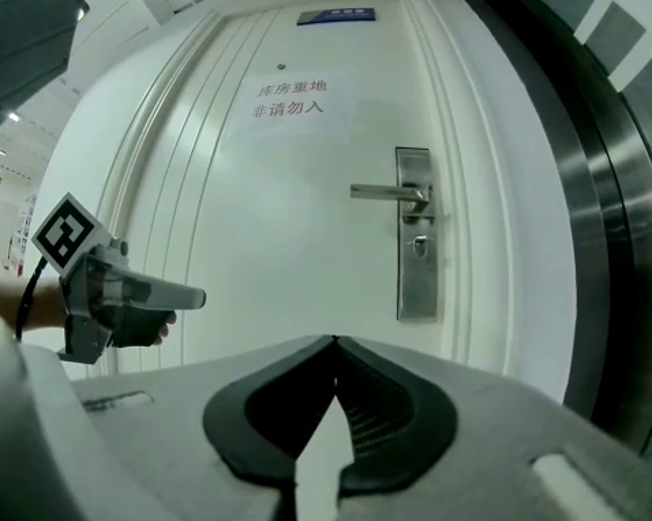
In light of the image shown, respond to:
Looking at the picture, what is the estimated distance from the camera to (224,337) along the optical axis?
1.280ft

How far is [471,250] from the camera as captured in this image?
0.975 feet

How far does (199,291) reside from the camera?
21.3 cm

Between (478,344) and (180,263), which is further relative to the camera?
(180,263)

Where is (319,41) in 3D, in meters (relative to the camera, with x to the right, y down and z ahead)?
(-0.029, -0.653, 0.413)

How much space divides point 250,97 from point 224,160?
0.648 feet

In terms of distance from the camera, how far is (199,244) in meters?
0.412

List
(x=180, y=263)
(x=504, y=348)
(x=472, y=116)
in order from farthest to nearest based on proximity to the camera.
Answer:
(x=180, y=263)
(x=472, y=116)
(x=504, y=348)

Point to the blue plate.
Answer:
(336, 17)

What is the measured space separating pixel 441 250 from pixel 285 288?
0.289 metres

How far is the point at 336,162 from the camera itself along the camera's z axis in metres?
0.380

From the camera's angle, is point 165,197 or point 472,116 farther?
point 165,197

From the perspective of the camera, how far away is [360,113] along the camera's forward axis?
0.378m

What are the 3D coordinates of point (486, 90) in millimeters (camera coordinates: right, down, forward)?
(377, -385, 299)

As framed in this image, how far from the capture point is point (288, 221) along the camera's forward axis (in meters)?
0.386

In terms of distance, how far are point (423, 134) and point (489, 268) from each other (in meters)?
0.297

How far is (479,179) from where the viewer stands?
0.291 m

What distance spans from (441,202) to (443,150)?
4.09 inches
